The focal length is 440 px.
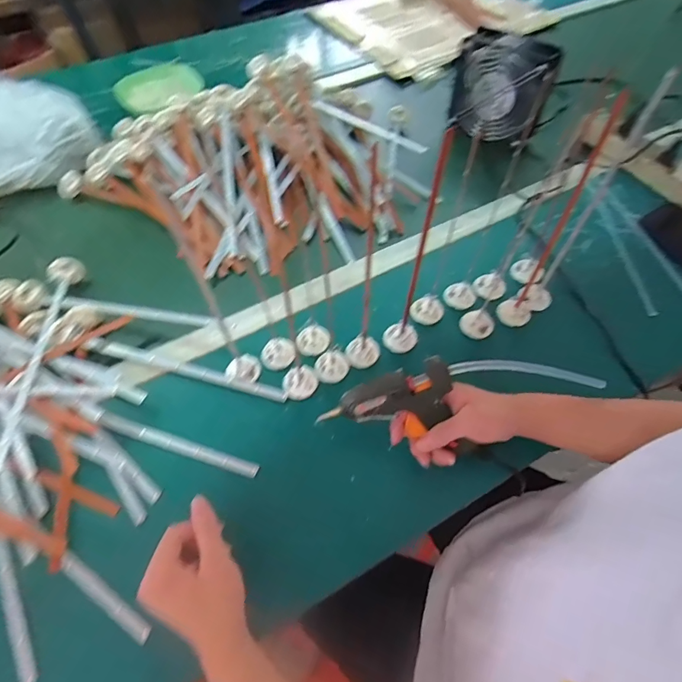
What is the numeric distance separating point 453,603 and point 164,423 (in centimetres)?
37.2

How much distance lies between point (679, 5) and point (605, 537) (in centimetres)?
172.8

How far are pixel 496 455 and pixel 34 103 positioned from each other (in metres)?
0.85

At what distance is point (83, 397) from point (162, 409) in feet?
0.27

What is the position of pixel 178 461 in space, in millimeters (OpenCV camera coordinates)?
(-175, 130, 473)

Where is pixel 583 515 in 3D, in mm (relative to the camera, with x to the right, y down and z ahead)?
(202, 145, 364)

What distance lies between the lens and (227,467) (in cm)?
46.9

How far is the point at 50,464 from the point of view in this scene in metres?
0.46

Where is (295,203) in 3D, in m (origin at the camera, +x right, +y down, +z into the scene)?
(-0.072, -0.214, 0.681)

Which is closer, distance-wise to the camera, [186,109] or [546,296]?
[546,296]

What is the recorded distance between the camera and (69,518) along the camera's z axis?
44.0 cm

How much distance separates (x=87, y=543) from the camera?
0.43m

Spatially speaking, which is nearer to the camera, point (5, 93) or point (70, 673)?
point (70, 673)

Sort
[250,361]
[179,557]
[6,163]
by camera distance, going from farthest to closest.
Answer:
[6,163], [250,361], [179,557]

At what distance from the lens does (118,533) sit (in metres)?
0.44

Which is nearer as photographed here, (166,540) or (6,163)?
(166,540)

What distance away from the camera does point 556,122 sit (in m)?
0.88

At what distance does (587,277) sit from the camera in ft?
1.99

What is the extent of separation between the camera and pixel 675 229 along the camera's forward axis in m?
0.69

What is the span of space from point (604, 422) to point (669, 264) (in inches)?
14.33

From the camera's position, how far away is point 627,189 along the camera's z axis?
0.70 metres

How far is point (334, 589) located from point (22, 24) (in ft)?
7.88

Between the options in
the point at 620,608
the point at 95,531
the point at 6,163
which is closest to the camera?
the point at 620,608
